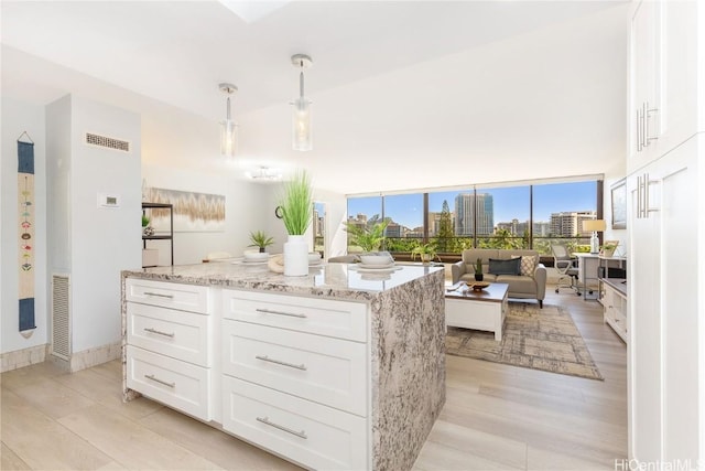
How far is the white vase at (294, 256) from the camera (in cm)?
171.1
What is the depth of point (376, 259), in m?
1.90
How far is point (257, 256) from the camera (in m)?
2.35
